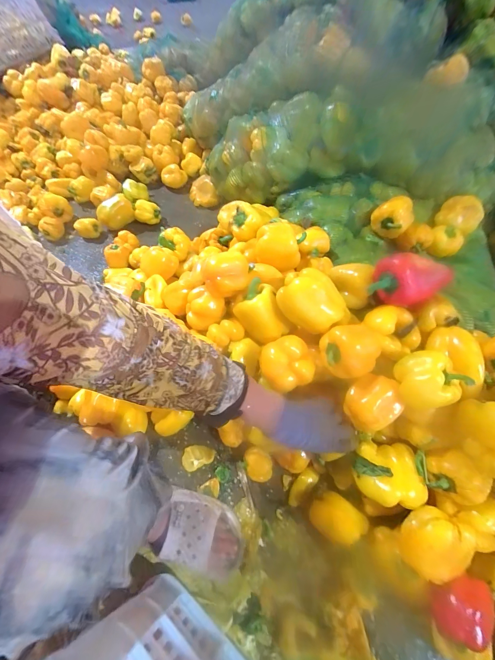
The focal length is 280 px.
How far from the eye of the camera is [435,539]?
0.355 m

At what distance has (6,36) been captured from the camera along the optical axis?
1.170 metres

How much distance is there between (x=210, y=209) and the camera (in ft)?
3.204

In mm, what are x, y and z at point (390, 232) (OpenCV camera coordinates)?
(311, -213, 614)

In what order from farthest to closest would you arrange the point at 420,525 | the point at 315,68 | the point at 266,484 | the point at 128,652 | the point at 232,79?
the point at 232,79 → the point at 315,68 → the point at 266,484 → the point at 420,525 → the point at 128,652

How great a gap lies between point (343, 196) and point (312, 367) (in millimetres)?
468

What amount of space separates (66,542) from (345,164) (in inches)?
31.97

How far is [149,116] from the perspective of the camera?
3.905 feet

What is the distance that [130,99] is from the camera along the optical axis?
1234 millimetres

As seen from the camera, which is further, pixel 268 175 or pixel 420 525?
pixel 268 175

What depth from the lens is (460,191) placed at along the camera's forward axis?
651mm

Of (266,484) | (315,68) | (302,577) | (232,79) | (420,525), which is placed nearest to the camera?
(420,525)

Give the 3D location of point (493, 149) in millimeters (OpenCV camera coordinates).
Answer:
(538, -396, 618)

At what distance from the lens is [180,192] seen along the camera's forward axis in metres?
1.064

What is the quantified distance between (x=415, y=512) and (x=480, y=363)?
0.227 meters

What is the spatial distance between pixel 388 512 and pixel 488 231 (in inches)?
31.60

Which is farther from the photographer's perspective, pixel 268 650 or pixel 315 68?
pixel 315 68

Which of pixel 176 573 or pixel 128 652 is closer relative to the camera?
pixel 128 652

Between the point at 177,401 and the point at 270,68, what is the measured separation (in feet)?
2.868

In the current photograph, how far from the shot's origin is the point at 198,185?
105.2 centimetres

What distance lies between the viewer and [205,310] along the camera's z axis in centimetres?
52.7

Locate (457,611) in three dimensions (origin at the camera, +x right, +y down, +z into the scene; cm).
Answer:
(26.4, 35.4, 35.4)

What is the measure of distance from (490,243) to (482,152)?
275 millimetres
